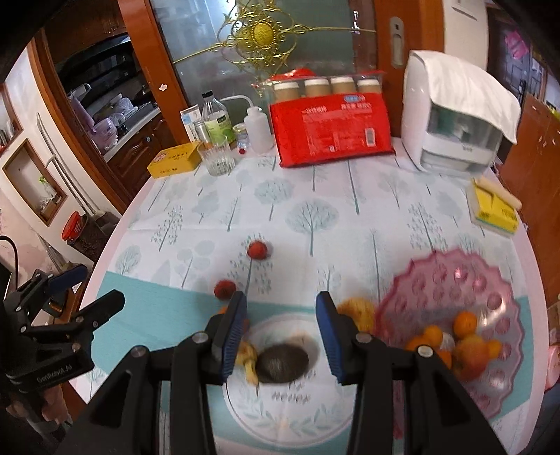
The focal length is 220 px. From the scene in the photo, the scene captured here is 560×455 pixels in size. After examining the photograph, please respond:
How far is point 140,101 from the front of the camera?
1278 millimetres

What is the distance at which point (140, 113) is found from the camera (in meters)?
1.168

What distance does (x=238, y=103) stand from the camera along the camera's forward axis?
48.9 cm

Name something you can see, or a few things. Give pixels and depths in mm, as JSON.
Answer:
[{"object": "white plate", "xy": [280, 420], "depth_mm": 214}]

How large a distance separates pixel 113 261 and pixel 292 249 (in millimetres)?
458

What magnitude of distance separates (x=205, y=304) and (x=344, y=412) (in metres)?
0.273

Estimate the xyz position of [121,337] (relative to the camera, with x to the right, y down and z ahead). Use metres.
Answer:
(-0.320, 0.195, 0.308)

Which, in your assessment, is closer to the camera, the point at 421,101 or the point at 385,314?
the point at 385,314

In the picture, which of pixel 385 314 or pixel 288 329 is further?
pixel 288 329

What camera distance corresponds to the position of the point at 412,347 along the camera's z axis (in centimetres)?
20.5

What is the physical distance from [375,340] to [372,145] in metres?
0.488

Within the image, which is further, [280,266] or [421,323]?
[280,266]

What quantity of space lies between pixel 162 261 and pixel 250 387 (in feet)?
0.994

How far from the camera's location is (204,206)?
467mm

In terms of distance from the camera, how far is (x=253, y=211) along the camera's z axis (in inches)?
16.97

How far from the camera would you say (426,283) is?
248 mm

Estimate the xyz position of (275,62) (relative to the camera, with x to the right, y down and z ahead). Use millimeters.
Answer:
(-15, -492, 436)

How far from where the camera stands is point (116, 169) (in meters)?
1.034
